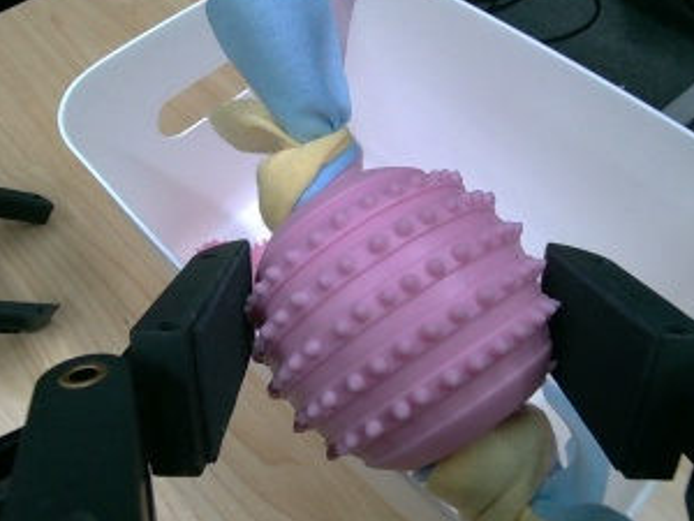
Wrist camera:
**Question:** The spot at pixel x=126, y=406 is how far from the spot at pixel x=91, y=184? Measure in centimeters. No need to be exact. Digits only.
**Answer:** 36

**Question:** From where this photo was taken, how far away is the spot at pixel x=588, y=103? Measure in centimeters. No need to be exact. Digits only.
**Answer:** 23

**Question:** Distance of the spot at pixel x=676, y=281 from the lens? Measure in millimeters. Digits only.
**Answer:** 230

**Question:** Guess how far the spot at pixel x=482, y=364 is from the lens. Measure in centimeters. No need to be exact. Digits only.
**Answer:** 8

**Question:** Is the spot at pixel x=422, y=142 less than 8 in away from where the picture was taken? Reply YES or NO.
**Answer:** NO.

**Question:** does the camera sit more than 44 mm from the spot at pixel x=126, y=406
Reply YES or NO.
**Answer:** YES.

